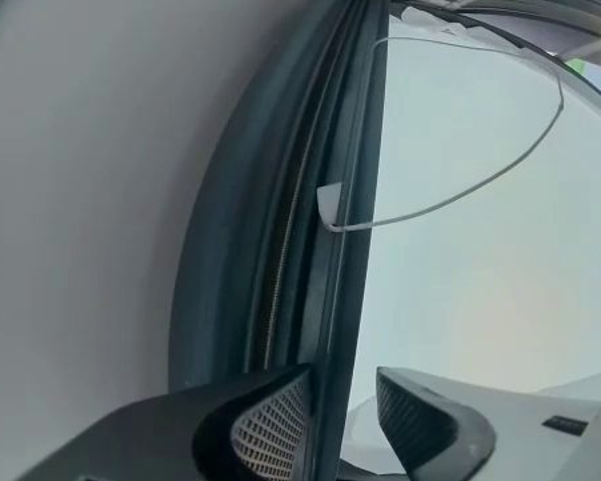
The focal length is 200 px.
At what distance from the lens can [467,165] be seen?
198 mm

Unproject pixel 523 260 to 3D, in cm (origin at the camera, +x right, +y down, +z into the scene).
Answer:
(26.1, 1.6, 14.9)

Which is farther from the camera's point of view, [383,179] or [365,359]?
[383,179]

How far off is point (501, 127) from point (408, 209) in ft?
0.76

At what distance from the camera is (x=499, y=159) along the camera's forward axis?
0.19m

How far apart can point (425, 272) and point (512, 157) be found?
0.749 feet

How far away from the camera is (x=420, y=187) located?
8.15 inches

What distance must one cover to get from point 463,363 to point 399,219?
17.7 cm

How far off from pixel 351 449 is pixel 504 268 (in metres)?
0.26

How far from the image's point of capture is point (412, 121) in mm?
233

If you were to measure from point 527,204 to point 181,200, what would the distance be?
40.2 centimetres

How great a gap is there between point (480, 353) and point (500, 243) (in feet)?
0.44

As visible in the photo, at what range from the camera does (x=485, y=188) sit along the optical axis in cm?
18.4

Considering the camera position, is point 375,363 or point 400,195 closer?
point 375,363

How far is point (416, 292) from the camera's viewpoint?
0.18 m

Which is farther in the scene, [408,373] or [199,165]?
[199,165]

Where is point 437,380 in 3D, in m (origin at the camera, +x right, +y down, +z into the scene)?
(0.134, 0.143, 0.143)

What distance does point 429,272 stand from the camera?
180 mm

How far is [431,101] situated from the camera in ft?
0.77

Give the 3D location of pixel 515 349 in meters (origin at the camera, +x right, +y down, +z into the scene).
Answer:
(0.239, 0.122, 0.126)

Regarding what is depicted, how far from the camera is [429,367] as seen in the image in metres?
0.15
